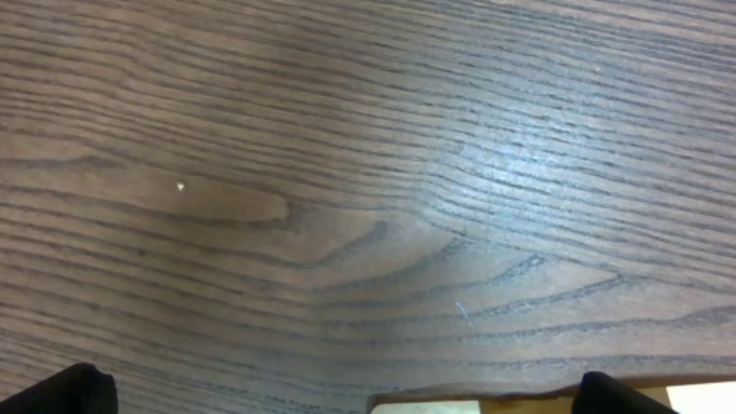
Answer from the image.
Question: Need to know if the surface at (83, 392) is further from the camera than the surface at (225, 268).
[A] Yes
[B] No
Answer: [B] No

Question: Could you estimate how far the surface at (630, 98) is from the camera?
[A] 19 centimetres
[B] 40 centimetres
[C] 9 centimetres
Answer: [A] 19 centimetres

Question: Give me the range from the camera to the surface at (93, 117).
[A] 19 centimetres
[B] 41 centimetres
Answer: [A] 19 centimetres

Question: Distance of the surface at (413, 297) from the lens?
[A] 19 centimetres
[B] 33 centimetres
Answer: [A] 19 centimetres

Question: camera to the surface at (670, 401) distance pls
[A] 19 centimetres
[B] 3 centimetres
[C] 10 centimetres
[D] 5 centimetres
Answer: [A] 19 centimetres

Question: Find the depth of the surface at (170, 67).
[A] 11 centimetres
[B] 19 centimetres
[C] 6 centimetres
[D] 32 centimetres
Answer: [B] 19 centimetres

